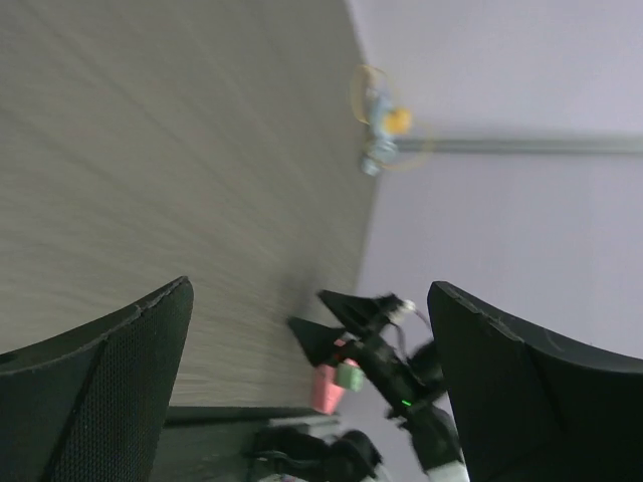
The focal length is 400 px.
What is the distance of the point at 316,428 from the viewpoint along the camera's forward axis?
704 mm

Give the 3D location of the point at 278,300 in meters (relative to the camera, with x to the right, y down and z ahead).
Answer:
(-0.058, 0.077, 0.528)

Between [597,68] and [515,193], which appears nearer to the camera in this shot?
[597,68]

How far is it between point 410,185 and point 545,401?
3.408ft

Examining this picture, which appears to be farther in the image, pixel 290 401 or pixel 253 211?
pixel 290 401

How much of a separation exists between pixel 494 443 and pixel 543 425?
0.025m

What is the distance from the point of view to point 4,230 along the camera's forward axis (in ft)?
0.748

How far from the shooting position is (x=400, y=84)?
888mm

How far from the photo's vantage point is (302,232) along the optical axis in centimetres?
56.9

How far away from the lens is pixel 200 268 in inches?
15.04

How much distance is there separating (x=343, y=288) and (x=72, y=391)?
0.670 m

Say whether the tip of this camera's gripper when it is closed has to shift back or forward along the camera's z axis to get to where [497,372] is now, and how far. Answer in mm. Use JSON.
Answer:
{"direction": "back", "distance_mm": 53}

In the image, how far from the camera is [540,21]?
66.1 centimetres

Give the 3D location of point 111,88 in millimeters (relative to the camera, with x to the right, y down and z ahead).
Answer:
(-150, -110, 278)

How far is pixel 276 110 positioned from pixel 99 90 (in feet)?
0.756

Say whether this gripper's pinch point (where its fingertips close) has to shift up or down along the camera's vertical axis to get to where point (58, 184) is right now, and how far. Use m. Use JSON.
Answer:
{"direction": "up", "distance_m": 0.056}

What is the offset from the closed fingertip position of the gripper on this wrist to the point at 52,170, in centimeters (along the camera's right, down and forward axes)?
(-16.8, -6.5, 9.9)

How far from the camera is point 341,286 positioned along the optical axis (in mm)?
727

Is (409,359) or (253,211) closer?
(253,211)

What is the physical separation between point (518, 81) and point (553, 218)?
32.7 cm

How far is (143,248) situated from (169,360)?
0.710ft

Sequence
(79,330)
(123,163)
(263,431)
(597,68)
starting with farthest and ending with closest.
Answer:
1. (597,68)
2. (263,431)
3. (123,163)
4. (79,330)

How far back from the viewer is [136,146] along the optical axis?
0.989 feet

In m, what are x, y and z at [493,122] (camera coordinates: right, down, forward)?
(0.399, -0.283, 0.914)

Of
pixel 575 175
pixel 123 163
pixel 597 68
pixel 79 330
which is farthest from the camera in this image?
pixel 575 175

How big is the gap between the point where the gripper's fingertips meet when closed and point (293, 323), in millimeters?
439

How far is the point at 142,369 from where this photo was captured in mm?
107
